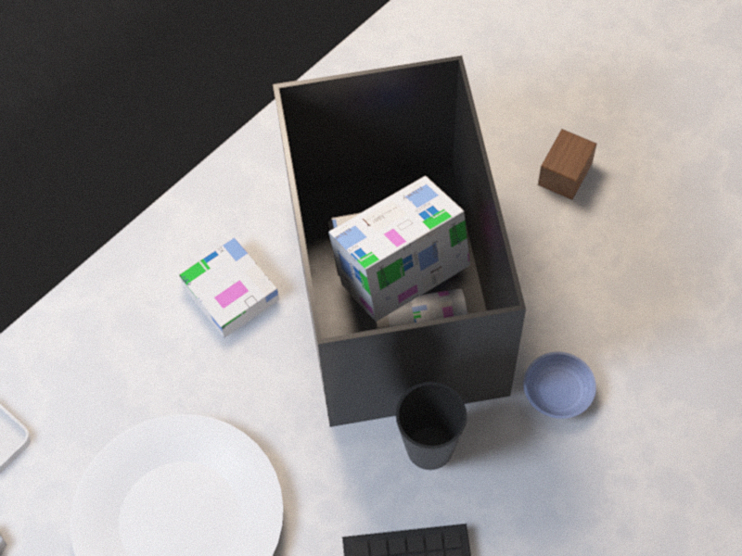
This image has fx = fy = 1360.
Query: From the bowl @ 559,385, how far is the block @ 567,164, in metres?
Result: Estimated: 0.26 m.
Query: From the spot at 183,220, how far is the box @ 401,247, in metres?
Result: Estimated: 0.37 m.
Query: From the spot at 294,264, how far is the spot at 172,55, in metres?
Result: Estimated: 0.39 m.
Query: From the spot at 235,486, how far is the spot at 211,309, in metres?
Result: Estimated: 0.20 m.
